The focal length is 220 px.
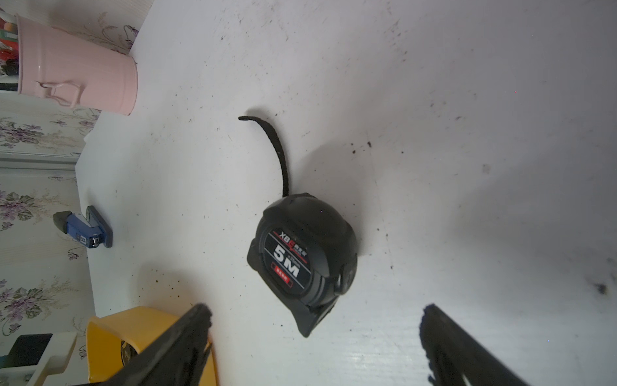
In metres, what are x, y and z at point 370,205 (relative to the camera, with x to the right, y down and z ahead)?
(0.041, 0.008, 0.147)

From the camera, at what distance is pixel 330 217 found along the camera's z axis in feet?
0.45

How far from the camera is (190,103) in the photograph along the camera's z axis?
0.27 m

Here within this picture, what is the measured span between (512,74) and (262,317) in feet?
0.79

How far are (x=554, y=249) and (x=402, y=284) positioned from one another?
0.236 ft

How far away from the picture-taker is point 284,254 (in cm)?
13.8

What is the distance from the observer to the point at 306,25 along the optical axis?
170mm

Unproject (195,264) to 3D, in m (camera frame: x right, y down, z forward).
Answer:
(-0.140, 0.083, 0.274)

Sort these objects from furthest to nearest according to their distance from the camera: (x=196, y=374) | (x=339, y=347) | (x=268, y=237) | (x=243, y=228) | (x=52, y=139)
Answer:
(x=52, y=139) → (x=243, y=228) → (x=339, y=347) → (x=268, y=237) → (x=196, y=374)

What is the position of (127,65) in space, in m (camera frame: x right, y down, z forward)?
(-0.285, -0.188, 0.346)

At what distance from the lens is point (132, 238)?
391 millimetres

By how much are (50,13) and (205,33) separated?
0.962 feet

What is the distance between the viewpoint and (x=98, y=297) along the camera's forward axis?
52.0 centimetres

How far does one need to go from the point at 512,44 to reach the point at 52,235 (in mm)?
916

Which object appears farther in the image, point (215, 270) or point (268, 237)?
point (215, 270)

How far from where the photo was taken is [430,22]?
12.3cm

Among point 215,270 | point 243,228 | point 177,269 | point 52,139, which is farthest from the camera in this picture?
point 52,139

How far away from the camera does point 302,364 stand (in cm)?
18.6

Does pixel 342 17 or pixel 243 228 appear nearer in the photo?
pixel 342 17

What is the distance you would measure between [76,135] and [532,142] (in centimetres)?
84.4

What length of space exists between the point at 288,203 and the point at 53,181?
84.8 centimetres

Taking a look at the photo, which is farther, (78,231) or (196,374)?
(78,231)

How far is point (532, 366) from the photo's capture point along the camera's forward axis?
10.6 centimetres
